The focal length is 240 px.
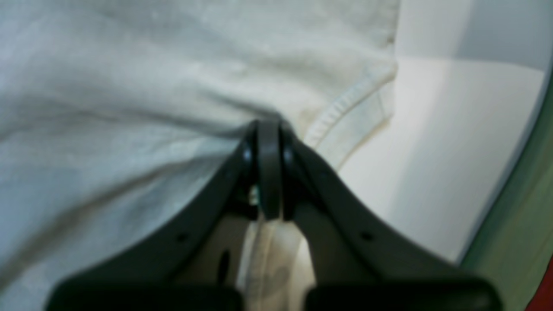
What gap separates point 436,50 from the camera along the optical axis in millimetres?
130

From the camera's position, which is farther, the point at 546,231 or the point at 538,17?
the point at 546,231

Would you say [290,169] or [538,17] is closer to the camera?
[290,169]

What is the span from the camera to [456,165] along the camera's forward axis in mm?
159

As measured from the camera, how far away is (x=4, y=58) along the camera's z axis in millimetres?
78

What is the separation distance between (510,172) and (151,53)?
0.816ft

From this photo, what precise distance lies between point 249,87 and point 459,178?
157mm

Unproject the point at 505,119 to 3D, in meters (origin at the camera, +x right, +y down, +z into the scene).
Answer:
(0.157, -0.025, 0.161)

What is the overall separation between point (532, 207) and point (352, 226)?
9.25 inches

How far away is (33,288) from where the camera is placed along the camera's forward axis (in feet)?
0.31

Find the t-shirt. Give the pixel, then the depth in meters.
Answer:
(129, 107), 0.095 meters

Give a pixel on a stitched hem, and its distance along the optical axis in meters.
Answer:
(346, 107), 0.119 meters

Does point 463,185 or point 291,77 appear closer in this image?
point 291,77

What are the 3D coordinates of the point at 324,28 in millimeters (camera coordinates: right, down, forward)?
(23, -62, 114)

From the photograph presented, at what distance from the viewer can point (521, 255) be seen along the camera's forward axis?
209mm

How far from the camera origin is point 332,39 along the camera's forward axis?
11.6 centimetres

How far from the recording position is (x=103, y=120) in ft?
0.31

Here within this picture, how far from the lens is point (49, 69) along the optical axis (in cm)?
8.4

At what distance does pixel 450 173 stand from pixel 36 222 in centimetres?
22.2
